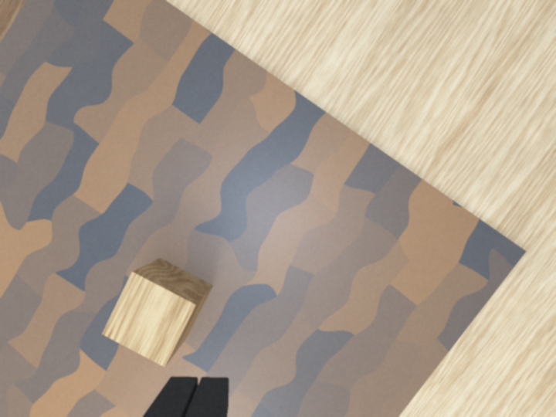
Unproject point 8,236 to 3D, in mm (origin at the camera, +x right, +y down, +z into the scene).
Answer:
(-208, 22, 269)

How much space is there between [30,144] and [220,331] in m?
0.202

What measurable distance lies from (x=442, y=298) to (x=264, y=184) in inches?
6.06

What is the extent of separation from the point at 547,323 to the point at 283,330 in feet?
0.629

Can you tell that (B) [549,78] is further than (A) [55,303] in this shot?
No

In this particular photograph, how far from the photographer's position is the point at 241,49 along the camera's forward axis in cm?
25.5

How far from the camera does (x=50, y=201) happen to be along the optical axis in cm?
26.6

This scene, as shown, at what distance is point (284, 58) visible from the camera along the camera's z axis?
0.833ft

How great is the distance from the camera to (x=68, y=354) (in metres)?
0.271

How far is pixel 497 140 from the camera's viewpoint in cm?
24.9

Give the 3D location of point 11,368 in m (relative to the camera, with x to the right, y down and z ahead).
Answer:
(-0.209, 0.126, 0.274)

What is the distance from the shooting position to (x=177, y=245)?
10.33 inches

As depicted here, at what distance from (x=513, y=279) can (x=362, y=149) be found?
144 mm

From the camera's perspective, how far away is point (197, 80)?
0.838 feet

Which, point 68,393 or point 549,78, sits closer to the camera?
point 549,78

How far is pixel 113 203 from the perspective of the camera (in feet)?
0.864
